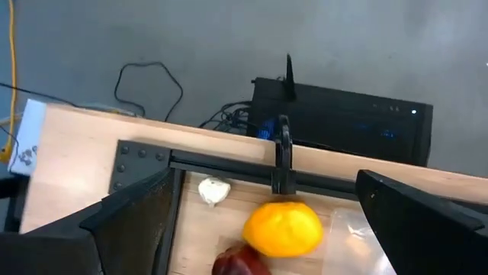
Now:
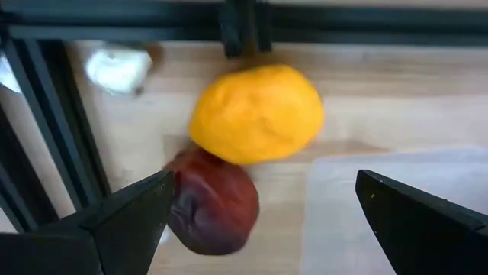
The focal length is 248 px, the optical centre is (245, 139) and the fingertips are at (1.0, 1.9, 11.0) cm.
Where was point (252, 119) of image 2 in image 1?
[283, 227]
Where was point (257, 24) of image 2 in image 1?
[289, 179]
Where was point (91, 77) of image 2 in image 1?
[199, 191]
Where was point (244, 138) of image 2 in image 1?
[277, 237]
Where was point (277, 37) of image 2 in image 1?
[299, 188]
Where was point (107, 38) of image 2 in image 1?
[213, 174]
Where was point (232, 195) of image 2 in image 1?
out of view
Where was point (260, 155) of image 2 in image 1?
[285, 250]
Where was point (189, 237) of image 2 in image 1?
out of view
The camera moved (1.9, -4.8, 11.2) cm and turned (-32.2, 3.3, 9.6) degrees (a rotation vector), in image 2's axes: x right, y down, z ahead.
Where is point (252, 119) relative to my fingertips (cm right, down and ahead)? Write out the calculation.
Same point in image 1: (283, 227)
Lens distortion: small
Corrected for the turn = (283, 227) rotated by (32.2, -3.3, -9.6) degrees = (269, 78)
Disparity in y = 78 − 119 = -41 px
Pixels from centre = 78 − 139 = -61 px
Depth = (focal length × move down − pixels from centre × move ahead) ÷ disparity = (248 × (-4.8) − (-61) × 11.2) ÷ (-41) = (-1190.4 − (-683.2)) ÷ (-41) = -507.2 ÷ (-41) = 12.4 cm
Right of the camera = (x − centre x) × depth ÷ focal length = (252 − 245) × 12.4 ÷ 248 = 0.3 cm
Down from the camera = (y − centre y) × depth ÷ focal length = (119 − 139) × 12.4 ÷ 248 = -1.0 cm
From the fingertips = (right, down, depth) − fingertips = (0.3, -1.0, 12.4) − (1.0, 1.9, 11.0) = (-0.7, -2.9, 1.4) cm
Between the fingers? no
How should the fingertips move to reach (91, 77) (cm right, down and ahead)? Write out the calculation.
Same point in image 1: (199, 191)
Lens distortion: small
Corrected for the turn = (199, 191) rotated by (32.2, -3.3, -9.6) degrees = (179, 56)
Disparity in x = 179 − 91 = 88 px
Pixels from centre = 179 − 245 = -66 px
Depth = (focal length × move right − pixels from centre × move ahead) ÷ disparity = (248 × 1.9 − (-66) × 11.2) ÷ 88 = (471.2 − (-739.2)) ÷ 88 = 1210.4 ÷ 88 = 13.8 cm
Right of the camera = (x − centre x) × depth ÷ focal length = (91 − 245) × 13.8 ÷ 248 = -8.6 cm
Down from the camera = (y − centre y) × depth ÷ focal length = (77 − 139) × 13.8 ÷ 248 = -3.5 cm
From the fingertips = (right, down, depth) − fingertips = (-8.6, -3.5, 13.8) − (1.0, 1.9, 11.0) = (-9.6, -5.4, 2.8) cm
Between the fingers? no
